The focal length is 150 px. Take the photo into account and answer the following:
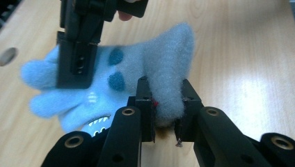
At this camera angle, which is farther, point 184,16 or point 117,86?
point 184,16

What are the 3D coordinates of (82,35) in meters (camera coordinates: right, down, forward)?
(-0.040, -0.030, 0.093)

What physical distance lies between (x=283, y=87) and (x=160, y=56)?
165 millimetres

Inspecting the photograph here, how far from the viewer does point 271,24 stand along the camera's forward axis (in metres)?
0.207

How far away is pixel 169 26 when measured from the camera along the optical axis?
0.816 feet

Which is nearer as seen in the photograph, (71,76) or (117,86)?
(71,76)

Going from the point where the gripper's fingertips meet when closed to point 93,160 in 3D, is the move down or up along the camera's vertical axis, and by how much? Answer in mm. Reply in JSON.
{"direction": "down", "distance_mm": 22}

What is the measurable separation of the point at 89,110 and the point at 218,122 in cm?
9.4

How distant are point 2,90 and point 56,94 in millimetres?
274

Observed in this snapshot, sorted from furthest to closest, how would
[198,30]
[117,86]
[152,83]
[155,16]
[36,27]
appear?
[36,27]
[155,16]
[198,30]
[117,86]
[152,83]

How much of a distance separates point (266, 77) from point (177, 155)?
5.50 inches

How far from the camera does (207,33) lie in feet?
0.739

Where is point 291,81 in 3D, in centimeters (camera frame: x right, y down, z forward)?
(16.3, -0.2, 17.0)

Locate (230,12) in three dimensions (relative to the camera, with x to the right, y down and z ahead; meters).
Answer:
(0.128, -0.109, 0.231)

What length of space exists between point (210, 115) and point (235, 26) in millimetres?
203

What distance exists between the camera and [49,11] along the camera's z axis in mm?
366

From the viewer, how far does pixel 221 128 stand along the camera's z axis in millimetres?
61

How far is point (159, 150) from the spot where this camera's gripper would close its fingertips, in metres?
0.092

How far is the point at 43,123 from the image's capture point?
230 mm

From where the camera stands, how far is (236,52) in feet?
0.661

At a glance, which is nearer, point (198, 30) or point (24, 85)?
point (198, 30)

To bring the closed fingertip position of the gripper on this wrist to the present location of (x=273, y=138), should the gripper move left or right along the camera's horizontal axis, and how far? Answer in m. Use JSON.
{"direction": "right", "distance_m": 0.039}

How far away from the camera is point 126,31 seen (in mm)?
268

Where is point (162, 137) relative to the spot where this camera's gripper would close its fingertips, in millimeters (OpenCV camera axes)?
(8, 56, 65)

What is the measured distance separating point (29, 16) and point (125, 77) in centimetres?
41.3

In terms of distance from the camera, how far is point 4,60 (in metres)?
0.325

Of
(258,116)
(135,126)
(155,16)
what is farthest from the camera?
(155,16)
